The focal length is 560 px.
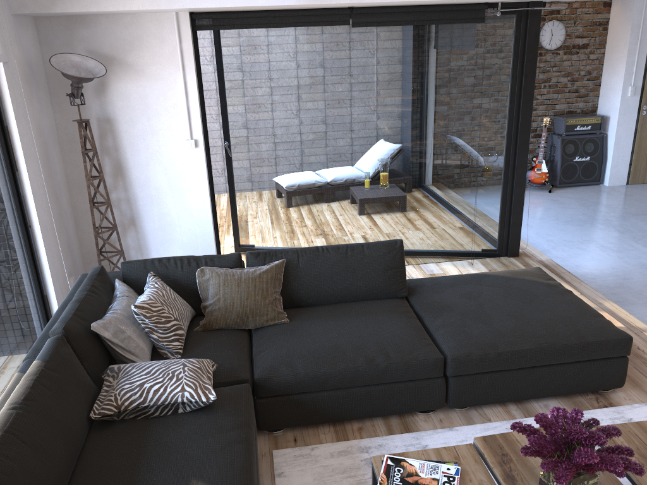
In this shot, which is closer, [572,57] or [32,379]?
[32,379]

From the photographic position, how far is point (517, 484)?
197cm

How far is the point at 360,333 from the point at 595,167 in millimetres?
6129

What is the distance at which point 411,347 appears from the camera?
2842 millimetres

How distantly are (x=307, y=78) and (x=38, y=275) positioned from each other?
2.56 metres

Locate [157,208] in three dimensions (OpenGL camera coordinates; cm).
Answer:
(-125, 32, -420)

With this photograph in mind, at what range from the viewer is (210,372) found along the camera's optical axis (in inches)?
102

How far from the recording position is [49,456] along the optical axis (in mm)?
1942

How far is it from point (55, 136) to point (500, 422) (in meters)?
3.38

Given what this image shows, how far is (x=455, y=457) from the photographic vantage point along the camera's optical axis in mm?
2110

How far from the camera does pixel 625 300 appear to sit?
4.48 meters

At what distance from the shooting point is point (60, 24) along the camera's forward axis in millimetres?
3685

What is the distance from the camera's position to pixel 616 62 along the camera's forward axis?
7.34 metres

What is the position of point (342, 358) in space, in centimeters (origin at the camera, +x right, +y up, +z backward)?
(10, -53, -278)

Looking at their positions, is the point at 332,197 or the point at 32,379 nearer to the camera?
the point at 32,379

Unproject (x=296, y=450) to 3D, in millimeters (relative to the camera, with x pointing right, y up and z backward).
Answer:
(-129, -957, -2686)

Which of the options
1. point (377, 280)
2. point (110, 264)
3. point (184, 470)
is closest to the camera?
point (184, 470)

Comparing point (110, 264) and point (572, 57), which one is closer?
point (110, 264)

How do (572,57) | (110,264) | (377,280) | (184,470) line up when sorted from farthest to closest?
(572,57) → (110,264) → (377,280) → (184,470)

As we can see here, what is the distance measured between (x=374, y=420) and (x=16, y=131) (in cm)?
260

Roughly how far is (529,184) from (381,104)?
3.79 meters

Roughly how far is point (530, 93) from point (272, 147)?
216 cm

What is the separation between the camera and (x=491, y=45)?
4360 mm
